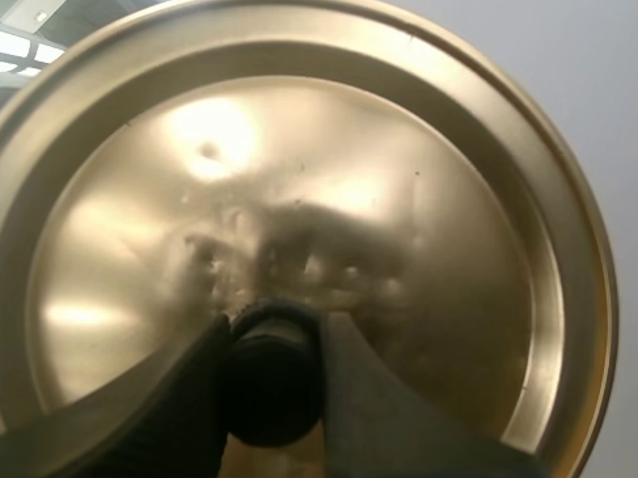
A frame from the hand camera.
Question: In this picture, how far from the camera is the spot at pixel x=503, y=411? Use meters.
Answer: Approx. 0.161 m

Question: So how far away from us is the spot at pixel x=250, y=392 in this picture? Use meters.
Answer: Approx. 0.115 m

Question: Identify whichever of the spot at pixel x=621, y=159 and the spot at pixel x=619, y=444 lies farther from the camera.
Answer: The spot at pixel x=619, y=444

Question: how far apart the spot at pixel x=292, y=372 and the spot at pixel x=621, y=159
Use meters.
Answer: Approx. 0.407 m

